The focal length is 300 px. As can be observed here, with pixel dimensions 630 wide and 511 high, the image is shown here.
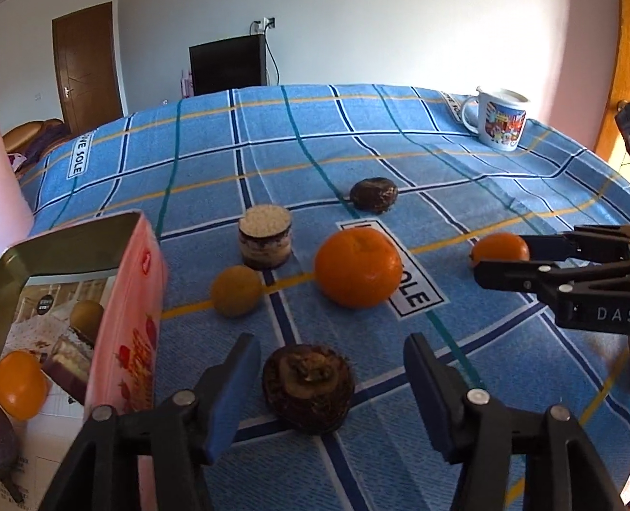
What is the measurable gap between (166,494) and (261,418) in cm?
7.7

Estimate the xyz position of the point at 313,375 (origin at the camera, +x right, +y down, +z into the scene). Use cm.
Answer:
(-0.1, 4.7, 11.0)

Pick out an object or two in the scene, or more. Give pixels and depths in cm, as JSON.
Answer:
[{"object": "dark wrinkled brown fruit", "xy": [309, 388], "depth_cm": 10.6}, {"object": "pink tin box", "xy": [130, 301], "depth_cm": 11.9}, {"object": "layered cake cup", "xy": [266, 243], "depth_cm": 17.3}, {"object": "printed mug", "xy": [501, 119], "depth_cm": 36.9}, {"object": "chocolate pastry", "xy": [373, 194], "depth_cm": 22.4}, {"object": "bigger orange", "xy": [359, 268], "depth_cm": 14.5}]

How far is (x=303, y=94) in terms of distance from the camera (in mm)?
399

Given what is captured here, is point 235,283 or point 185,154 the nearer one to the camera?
point 235,283

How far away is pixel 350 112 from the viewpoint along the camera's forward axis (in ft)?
1.318

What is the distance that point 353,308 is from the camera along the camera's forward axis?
16.1 cm

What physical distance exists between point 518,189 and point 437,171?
104 mm

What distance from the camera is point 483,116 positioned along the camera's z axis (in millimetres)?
396

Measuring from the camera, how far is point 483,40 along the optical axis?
0.789m

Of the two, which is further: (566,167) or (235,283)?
(566,167)

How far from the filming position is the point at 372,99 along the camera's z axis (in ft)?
1.373

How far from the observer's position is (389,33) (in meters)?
1.014

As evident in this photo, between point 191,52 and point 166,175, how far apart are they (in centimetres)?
198.3

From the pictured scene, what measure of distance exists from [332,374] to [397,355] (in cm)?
4.3

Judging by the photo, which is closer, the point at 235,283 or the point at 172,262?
the point at 235,283

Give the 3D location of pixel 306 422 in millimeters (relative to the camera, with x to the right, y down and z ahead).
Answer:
(-4, 65, 102)

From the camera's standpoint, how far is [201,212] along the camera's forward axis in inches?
9.31
